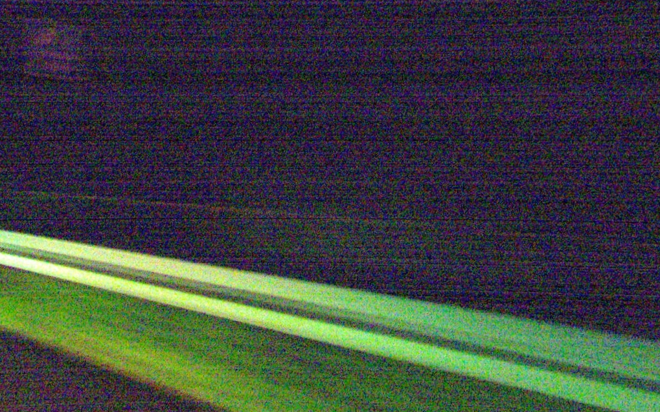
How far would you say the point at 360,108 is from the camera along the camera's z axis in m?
30.3

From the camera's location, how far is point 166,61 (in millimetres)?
38479

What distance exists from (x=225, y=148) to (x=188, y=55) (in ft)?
21.1

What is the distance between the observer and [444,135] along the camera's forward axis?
28874mm

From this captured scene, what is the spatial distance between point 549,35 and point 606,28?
2.28 meters

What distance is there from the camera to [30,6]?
1679 inches

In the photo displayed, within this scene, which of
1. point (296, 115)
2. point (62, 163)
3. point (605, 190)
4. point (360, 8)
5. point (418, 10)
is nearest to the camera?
point (605, 190)

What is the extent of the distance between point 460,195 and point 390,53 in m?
9.65

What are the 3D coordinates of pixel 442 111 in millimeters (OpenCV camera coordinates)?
(4779, -3985, 28268)

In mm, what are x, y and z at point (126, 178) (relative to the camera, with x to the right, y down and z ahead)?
(-11241, -1401, 34761)

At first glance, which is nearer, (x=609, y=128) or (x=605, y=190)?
(x=605, y=190)

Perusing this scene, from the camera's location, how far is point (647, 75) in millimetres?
24267

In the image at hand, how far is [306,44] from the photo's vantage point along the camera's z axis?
1244 inches

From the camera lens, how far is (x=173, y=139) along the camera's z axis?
38347 mm

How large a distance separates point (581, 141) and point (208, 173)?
18.3 meters

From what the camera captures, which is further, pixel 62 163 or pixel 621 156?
pixel 62 163

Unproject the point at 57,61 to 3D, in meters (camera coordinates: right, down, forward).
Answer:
(-15.18, -7.78, 34.09)

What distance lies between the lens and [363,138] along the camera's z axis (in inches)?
1227

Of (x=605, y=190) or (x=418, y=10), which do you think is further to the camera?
(x=418, y=10)

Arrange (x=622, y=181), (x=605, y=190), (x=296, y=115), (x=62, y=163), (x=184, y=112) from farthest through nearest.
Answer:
1. (x=62, y=163)
2. (x=184, y=112)
3. (x=296, y=115)
4. (x=622, y=181)
5. (x=605, y=190)

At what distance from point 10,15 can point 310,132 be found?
85.4ft

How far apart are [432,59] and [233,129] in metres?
12.6

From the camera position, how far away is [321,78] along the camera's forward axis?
3210cm
